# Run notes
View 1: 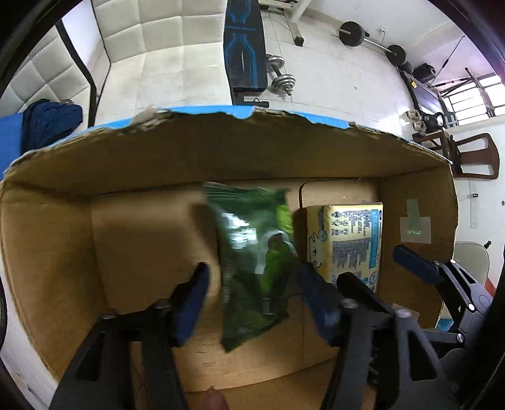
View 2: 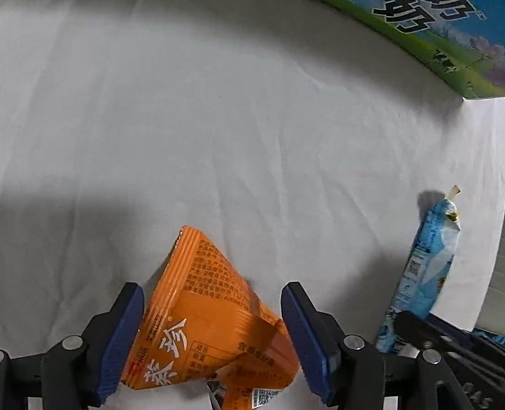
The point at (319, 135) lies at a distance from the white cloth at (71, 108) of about 0.141m.
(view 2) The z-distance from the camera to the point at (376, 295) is 0.200m.
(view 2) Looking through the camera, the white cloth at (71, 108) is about 0.113m away.
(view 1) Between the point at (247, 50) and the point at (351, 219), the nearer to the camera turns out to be the point at (351, 219).
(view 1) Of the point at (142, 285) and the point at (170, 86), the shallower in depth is the point at (142, 285).
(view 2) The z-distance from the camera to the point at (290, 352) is 0.120m.
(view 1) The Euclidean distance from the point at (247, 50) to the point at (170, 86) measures 0.663m.
